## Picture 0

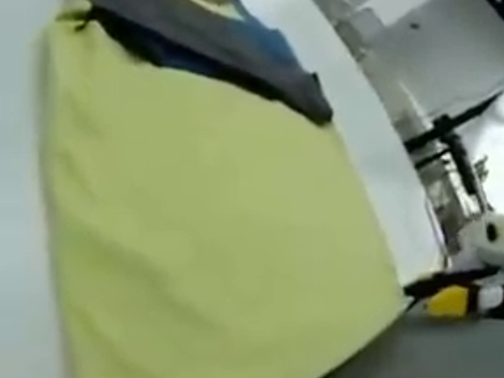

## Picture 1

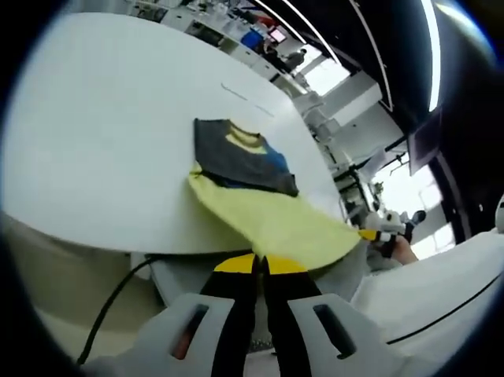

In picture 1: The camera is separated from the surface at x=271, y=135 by 0.612 metres.
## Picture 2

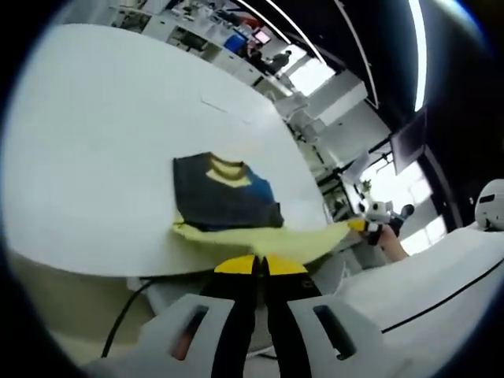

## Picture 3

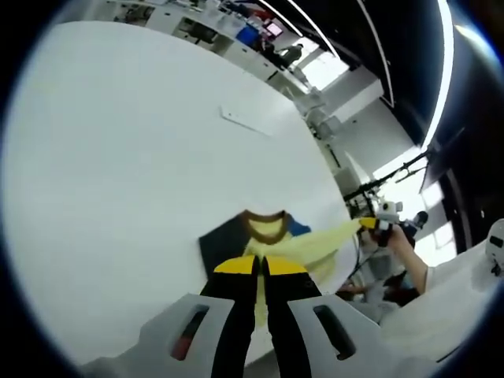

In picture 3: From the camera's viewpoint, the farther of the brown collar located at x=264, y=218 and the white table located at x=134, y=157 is the brown collar.
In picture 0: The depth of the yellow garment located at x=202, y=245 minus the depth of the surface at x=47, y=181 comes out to 0.046 metres.
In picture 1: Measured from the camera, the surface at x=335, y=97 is 3.819 metres away.
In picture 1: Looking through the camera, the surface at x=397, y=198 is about 3.105 metres away.
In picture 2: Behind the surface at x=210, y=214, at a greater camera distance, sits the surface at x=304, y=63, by 5.079 metres.
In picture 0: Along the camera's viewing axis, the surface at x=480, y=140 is 3.805 metres out.
